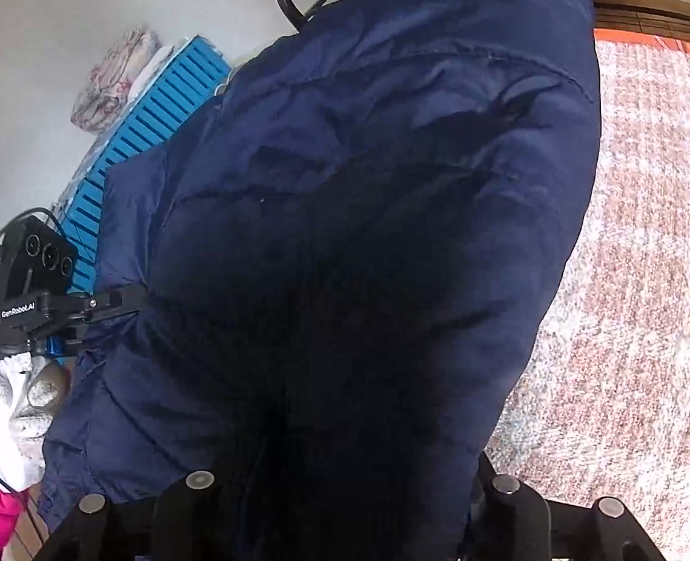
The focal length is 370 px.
What is the distance between the camera and the point at (604,418) (inches)?
Approximately 4 in.
Distance of the point at (603,465) from the lens (inches)?
Approximately 4 in.
Distance from the point at (604,418) to the point at (68,156) (inches)?
Approximately 112 in.
